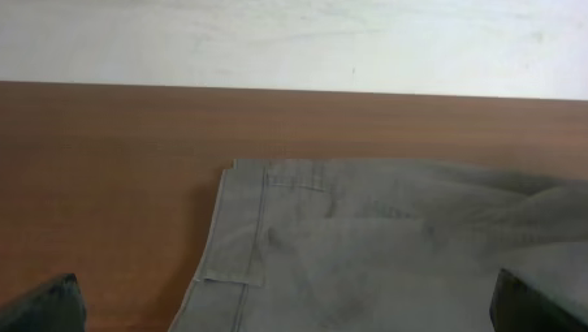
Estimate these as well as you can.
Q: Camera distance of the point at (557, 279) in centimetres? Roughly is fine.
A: 34 centimeters
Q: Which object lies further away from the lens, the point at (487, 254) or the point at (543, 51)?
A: the point at (543, 51)
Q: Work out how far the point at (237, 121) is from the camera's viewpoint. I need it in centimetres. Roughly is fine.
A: 54 centimeters
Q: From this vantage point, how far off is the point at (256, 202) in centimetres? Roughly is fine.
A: 40 centimeters
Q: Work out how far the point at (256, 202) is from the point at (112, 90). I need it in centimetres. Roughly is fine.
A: 32 centimeters
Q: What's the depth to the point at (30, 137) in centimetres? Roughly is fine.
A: 47 centimeters
